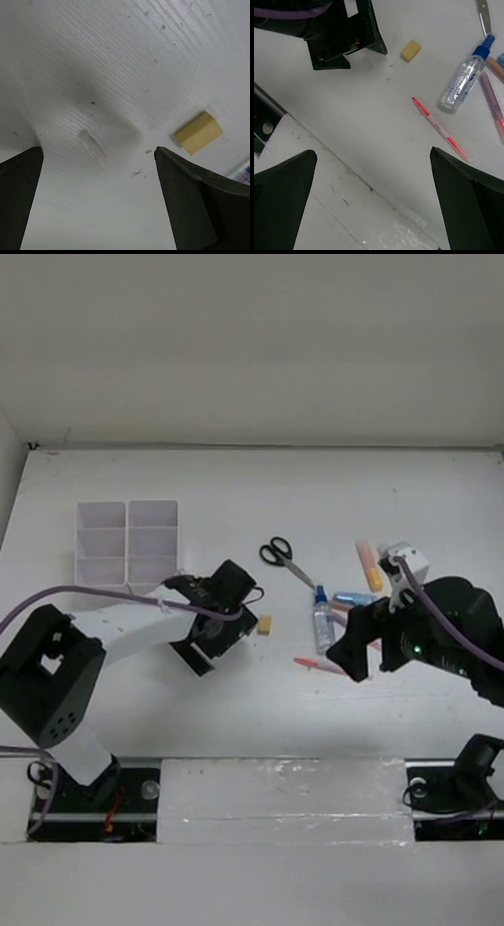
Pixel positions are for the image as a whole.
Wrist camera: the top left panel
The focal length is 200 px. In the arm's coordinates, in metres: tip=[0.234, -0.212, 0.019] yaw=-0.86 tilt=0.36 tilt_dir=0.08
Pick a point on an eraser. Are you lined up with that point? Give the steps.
Eraser: at (198, 132)
Spot straight below the gripper: (95, 141)
Error right in the image: about 0.081 m
Error up in the image: about 0.003 m
Image right, in the arm's axes = (cos(yaw), sin(yaw)) = (cos(-0.86), sin(-0.86)) = (0.652, -0.758)
Image up, in the arm's axes = (-sin(yaw), cos(yaw)) = (0.758, 0.652)
Move = error right * image right + error up * image up = 0.081 * (0.652, -0.758) + 0.003 * (0.758, 0.652) = (0.055, -0.059) m
New position = tip + move = (0.234, -0.212) + (0.055, -0.059) = (0.289, -0.271) m
Distance to move = sqrt(0.055^2 + (-0.059)^2) = 0.081 m
Lined up (within 0.02 m)? 0.081 >= 0.02, so no
